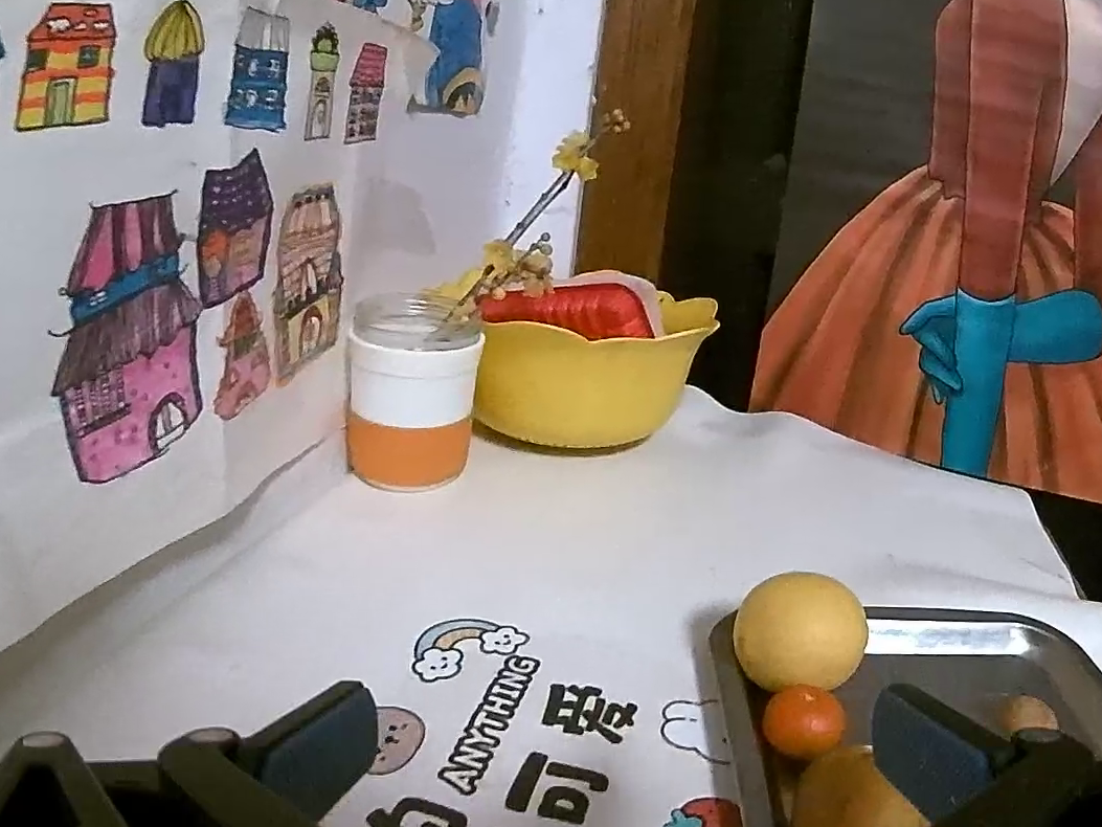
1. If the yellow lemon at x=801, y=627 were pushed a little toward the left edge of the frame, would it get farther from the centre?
no
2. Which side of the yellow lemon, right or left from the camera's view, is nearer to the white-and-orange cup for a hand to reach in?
left
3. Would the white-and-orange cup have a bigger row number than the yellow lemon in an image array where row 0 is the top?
no
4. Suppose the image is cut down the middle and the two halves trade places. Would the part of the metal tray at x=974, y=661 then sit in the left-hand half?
yes
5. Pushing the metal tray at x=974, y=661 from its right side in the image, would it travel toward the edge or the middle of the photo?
the middle
